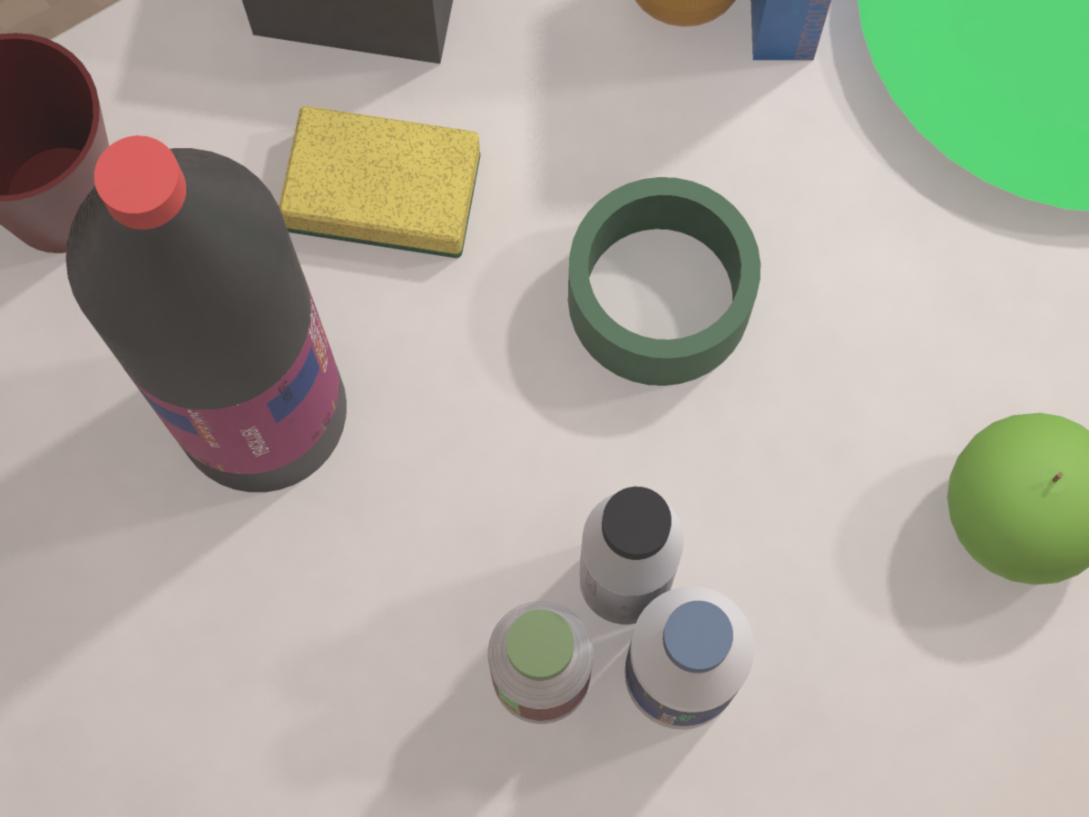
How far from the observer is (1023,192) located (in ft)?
3.283

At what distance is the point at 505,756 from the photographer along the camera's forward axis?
37.25 inches

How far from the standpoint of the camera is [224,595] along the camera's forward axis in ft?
3.175

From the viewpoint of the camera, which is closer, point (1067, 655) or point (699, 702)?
point (699, 702)

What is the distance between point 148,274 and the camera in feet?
2.385

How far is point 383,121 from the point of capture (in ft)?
3.302

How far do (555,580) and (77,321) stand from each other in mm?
282

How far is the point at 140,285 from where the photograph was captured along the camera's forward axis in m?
0.732

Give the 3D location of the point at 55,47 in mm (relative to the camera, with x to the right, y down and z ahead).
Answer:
(-235, -173, 933)

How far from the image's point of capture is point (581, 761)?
945mm

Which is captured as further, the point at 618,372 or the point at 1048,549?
the point at 618,372

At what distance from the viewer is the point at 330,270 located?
1.014 m

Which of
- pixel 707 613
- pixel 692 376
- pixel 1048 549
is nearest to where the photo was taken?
pixel 707 613

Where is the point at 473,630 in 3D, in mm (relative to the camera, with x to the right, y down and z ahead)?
(-35, 110, 963)

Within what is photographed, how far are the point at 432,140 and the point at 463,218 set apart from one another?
4.5cm

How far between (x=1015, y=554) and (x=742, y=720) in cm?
15.5

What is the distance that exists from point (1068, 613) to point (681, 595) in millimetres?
218

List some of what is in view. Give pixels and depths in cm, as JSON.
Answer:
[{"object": "cup", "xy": [45, 139], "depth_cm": 101.9}, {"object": "sponge", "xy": [380, 182], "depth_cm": 99.7}]
